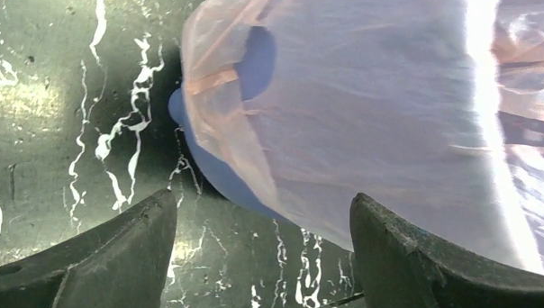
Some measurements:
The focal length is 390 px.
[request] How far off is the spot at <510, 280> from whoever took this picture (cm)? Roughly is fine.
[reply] 7
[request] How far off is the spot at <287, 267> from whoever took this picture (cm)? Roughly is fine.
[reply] 44
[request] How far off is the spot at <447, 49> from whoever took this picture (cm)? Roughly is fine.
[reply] 13
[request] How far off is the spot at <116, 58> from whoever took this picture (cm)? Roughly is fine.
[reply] 32
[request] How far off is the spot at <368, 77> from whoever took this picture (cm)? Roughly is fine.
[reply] 15
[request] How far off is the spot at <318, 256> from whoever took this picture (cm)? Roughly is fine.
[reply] 47
